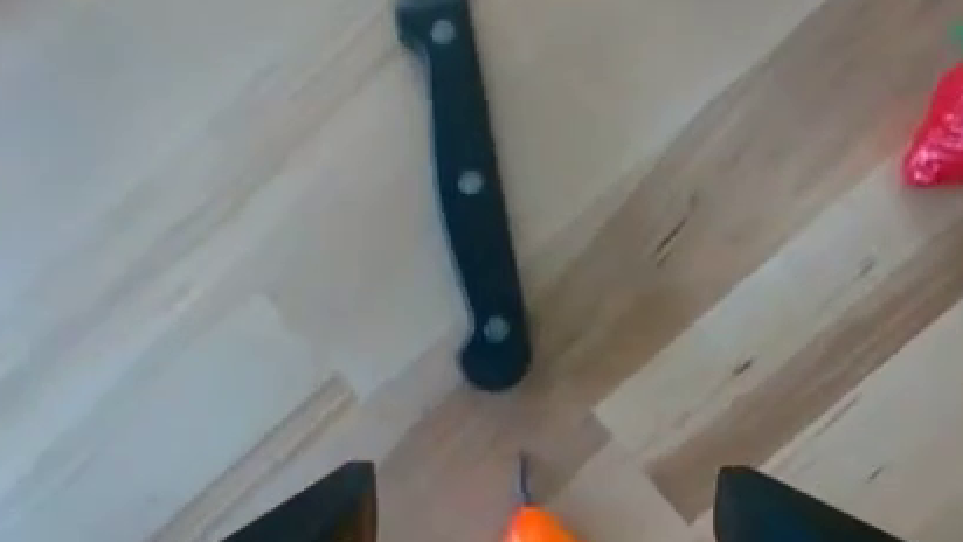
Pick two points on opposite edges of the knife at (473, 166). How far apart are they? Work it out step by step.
Real span ≈ 1.6 cm
Endpoints: (436, 173), (494, 163)
Span in pixels = √((494 - 436)² + (173 - 163)²) = 59 px
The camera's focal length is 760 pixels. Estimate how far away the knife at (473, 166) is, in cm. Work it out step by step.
Depth = focal length × real span / span in pixels = 760 × 1.6 / 59 = 20.6 cm
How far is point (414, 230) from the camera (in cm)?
21.4
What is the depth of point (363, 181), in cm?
21.3
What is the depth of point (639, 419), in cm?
21.9
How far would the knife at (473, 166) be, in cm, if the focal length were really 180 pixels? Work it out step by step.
Depth = focal length × real span / span in pixels = 180 × 1.6 / 59 = 4.9 cm
